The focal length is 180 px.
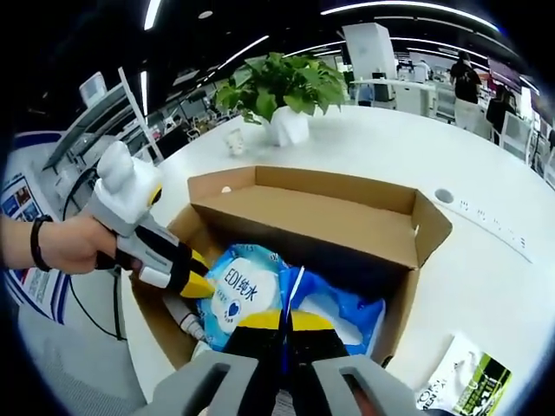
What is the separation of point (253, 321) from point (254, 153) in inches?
22.06

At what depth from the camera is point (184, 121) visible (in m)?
4.25

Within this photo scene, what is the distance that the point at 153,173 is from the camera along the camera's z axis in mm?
135

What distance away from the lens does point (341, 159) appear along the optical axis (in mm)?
403

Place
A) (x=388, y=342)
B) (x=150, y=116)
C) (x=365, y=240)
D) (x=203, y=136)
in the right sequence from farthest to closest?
(x=150, y=116) > (x=203, y=136) > (x=365, y=240) > (x=388, y=342)

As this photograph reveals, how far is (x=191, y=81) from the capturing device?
4.07m

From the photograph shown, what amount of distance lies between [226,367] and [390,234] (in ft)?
0.56

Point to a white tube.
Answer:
(184, 319)

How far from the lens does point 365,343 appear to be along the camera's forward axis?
113 mm

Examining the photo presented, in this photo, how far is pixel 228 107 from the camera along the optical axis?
426mm

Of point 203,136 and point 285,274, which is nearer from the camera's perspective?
point 285,274

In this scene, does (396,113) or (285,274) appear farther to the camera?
(396,113)

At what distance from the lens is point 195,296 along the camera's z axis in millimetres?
182

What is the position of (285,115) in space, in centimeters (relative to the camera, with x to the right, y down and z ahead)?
(0.2, -30.4, 45.5)

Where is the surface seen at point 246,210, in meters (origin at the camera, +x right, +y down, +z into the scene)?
(-0.046, -0.016, 0.220)

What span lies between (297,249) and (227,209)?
10.4cm

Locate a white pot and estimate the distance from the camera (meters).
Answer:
(290,128), 0.493 meters

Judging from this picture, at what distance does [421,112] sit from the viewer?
1.79 m

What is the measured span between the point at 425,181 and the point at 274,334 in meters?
0.37
